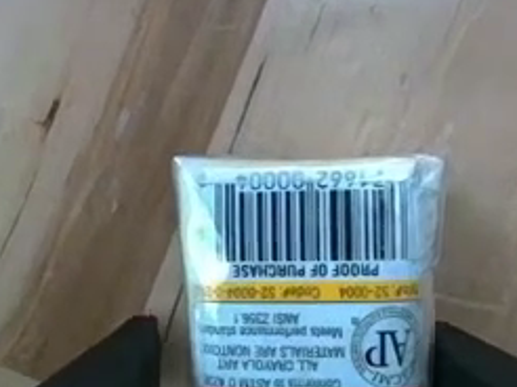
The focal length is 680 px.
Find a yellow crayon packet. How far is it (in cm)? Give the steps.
Pixel: (305, 255)
Endpoints: (194, 383), (427, 383)
Span in pixels = 427 - 194 = 233 px
Real span ≈ 2.9 cm
Depth = focal length * real span / span in pixels = 680 * 2.9 / 233 = 8.5 cm
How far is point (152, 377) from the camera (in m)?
0.093
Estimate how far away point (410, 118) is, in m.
0.098
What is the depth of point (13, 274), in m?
0.102
